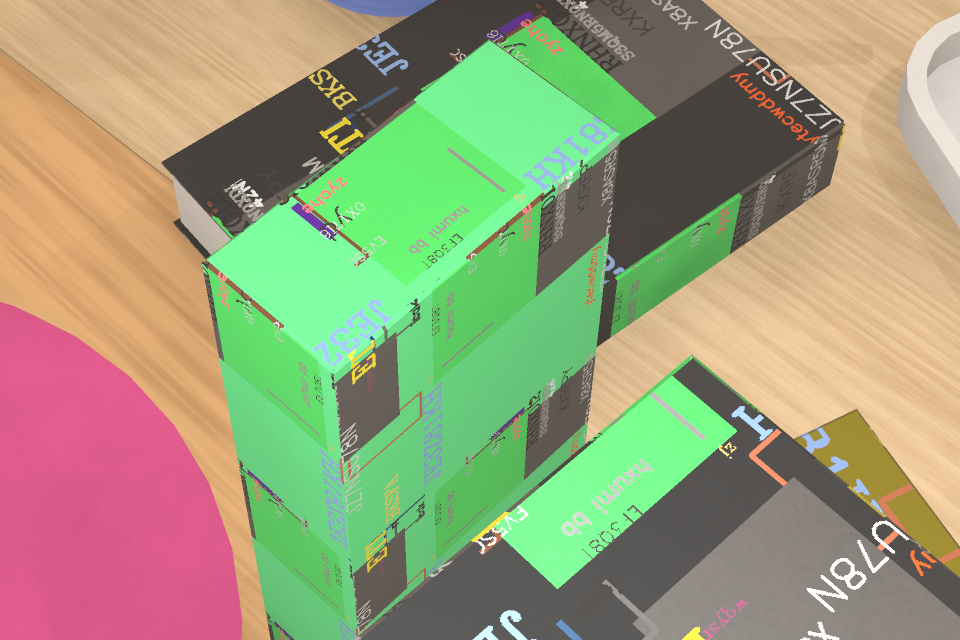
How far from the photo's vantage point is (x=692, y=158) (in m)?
0.593

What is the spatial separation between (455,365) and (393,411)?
0.019 meters

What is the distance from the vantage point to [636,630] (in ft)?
0.736

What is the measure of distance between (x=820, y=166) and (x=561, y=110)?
22.3 centimetres

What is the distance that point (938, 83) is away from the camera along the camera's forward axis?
0.648m

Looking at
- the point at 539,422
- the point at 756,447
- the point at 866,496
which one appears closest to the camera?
the point at 756,447

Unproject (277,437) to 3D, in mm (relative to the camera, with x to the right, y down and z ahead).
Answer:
(-44, 25, 420)

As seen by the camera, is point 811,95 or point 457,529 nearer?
point 457,529

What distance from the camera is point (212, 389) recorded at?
58.2 cm

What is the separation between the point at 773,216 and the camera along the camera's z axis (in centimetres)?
61.4

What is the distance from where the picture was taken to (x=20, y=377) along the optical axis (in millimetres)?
564

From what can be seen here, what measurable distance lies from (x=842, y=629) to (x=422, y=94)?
8.28 inches

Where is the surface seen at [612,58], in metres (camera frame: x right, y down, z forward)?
(0.042, -0.083, 0.615)

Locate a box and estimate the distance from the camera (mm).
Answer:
(413, 338), 389 mm

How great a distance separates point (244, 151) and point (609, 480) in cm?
37.4

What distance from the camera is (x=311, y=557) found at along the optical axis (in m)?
0.457

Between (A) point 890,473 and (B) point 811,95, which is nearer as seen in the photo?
(A) point 890,473

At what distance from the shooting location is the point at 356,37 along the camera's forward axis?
0.661 meters
